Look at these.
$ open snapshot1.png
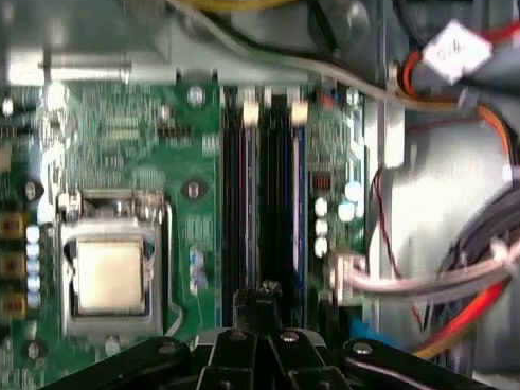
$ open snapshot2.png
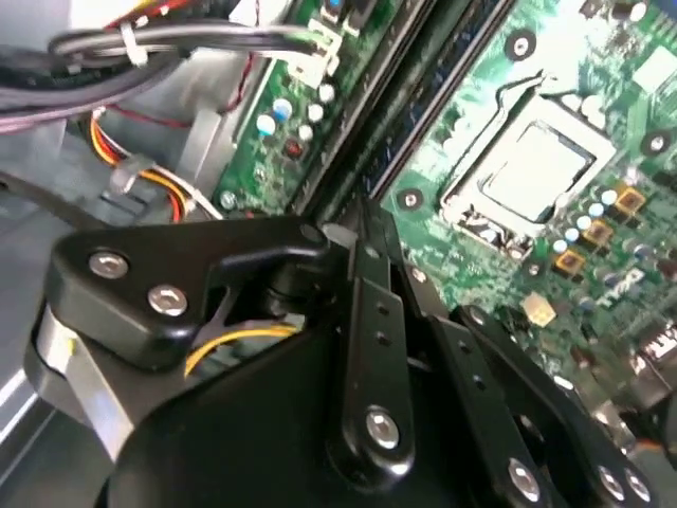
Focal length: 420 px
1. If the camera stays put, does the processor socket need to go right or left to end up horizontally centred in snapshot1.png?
Right
